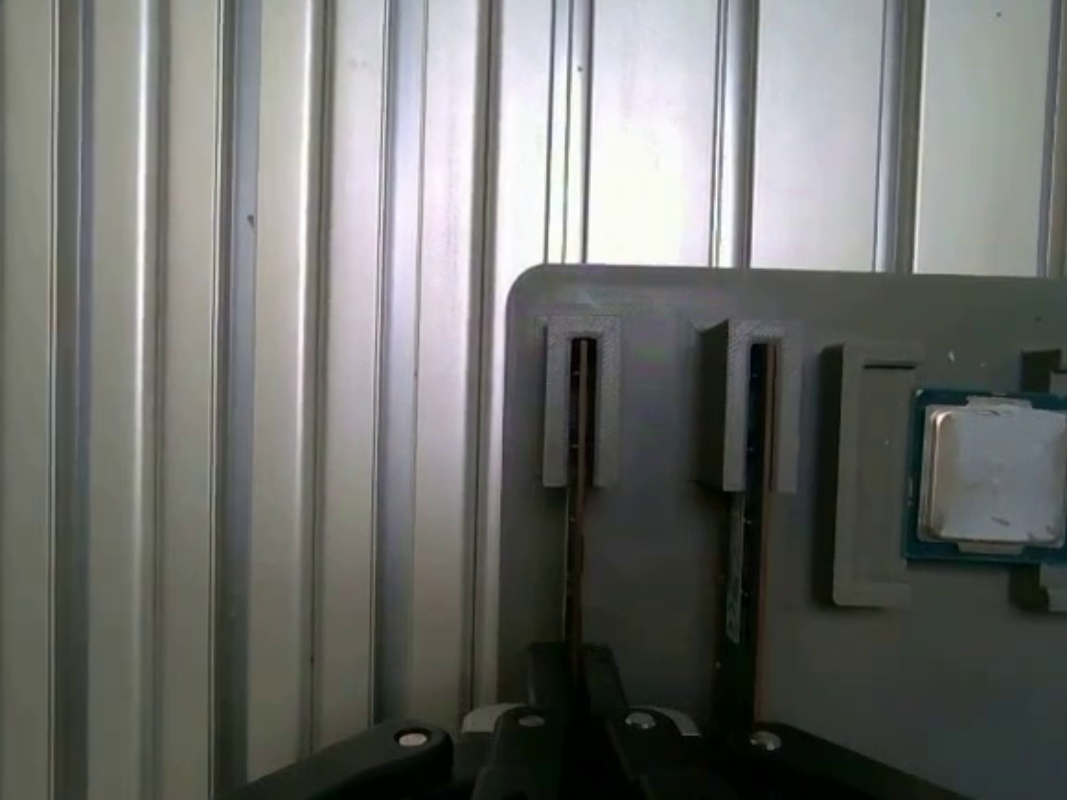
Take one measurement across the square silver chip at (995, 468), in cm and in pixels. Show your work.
Real size ~ 3.3 cm
Edge pixels: (989, 549), (1001, 397)
Size in the image = sqrt((1001 - 989)**2 + (549 - 397)**2) = 152 px
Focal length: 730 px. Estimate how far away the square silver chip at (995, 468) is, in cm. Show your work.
Distance = focal length * real size / size in the image = 730 * 3.3 / 152 = 15.8 cm
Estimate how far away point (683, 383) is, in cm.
16.6
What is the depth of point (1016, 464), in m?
0.154
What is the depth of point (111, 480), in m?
0.176
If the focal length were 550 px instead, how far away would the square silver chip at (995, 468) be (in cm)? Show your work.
Distance = focal length * real size / size in the image = 550 * 3.3 / 152 = 11.9 cm
